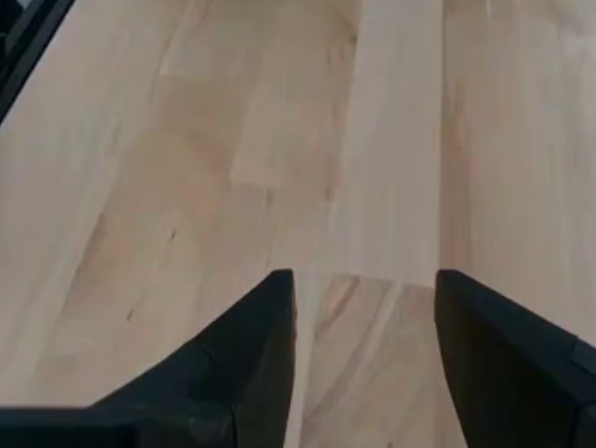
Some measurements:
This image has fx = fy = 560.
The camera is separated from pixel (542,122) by 27 centimeters.
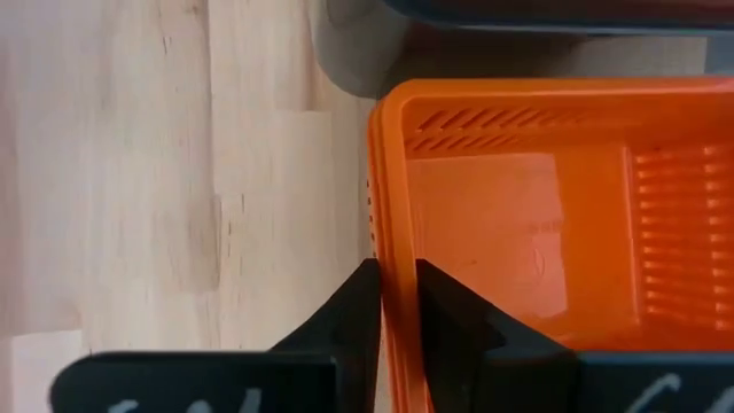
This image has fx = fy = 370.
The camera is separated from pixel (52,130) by 26 centimeters.
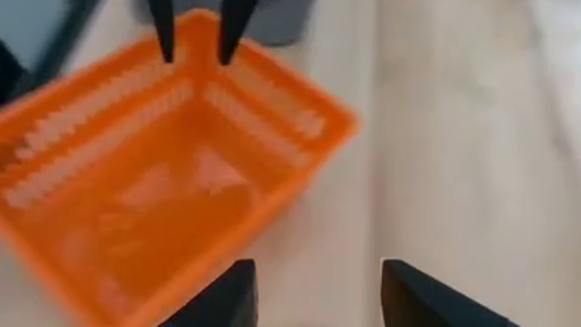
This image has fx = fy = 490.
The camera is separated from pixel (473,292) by 26 centimeters.
